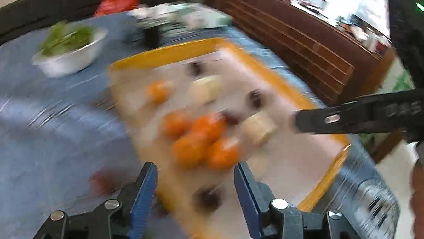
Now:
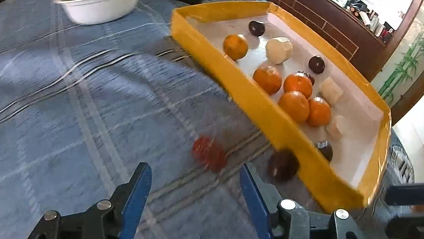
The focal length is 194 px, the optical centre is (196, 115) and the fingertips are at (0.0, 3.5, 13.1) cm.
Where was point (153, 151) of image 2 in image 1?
[70, 180]
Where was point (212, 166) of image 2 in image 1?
[106, 192]
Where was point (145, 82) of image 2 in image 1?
[78, 129]
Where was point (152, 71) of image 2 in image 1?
[86, 118]
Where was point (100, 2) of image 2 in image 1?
[63, 59]
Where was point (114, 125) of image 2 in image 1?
[54, 160]
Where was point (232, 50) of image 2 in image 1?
[149, 99]
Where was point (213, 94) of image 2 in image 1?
[123, 139]
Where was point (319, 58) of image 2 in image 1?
[257, 92]
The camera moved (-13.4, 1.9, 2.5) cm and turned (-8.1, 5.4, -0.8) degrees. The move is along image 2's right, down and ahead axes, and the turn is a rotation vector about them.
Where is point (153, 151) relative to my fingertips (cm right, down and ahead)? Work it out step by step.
Same point in image 1: (70, 180)
Lens distortion: too large to triangulate
Depth by eye ≈ 15.7 cm
Right of the camera = (x - centre x) · depth / focal length = (153 - 196) · 15.7 / 194 = -3.5 cm
Down from the camera = (y - centre y) · depth / focal length = (151 - 115) · 15.7 / 194 = 2.9 cm
Offset = (right, down, depth) - fingertips = (-3.5, 2.9, 15.7) - (0.0, 3.5, 13.1) = (-3.5, -0.6, 2.6) cm
Between the fingers? no
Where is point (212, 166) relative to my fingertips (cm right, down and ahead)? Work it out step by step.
Same point in image 1: (106, 192)
Lens distortion: too large to triangulate
Depth by eye ≈ 14.5 cm
Right of the camera = (x - centre x) · depth / focal length = (212 - 196) · 14.5 / 194 = 1.2 cm
Down from the camera = (y - centre y) · depth / focal length = (166 - 115) · 14.5 / 194 = 3.8 cm
Offset = (right, down, depth) - fingertips = (1.2, 3.8, 14.5) - (0.0, 3.5, 13.1) = (1.2, 0.3, 1.4) cm
Between the fingers? maybe
